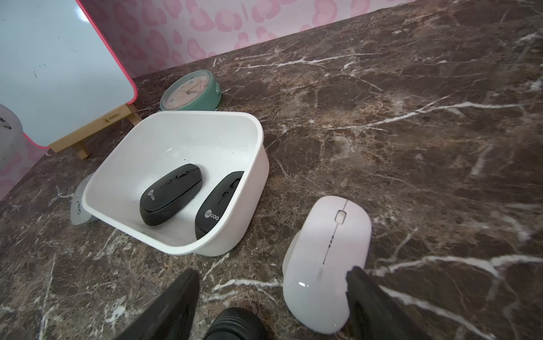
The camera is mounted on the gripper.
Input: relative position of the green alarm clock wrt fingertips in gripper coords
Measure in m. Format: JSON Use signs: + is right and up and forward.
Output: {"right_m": -0.152, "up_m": 0.046, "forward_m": 0.342}
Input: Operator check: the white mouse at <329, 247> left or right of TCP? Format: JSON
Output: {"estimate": "right"}
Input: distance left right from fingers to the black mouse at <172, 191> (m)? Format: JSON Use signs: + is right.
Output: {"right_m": -0.133}
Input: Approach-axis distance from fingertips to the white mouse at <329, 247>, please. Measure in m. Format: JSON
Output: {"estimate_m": 0.055}
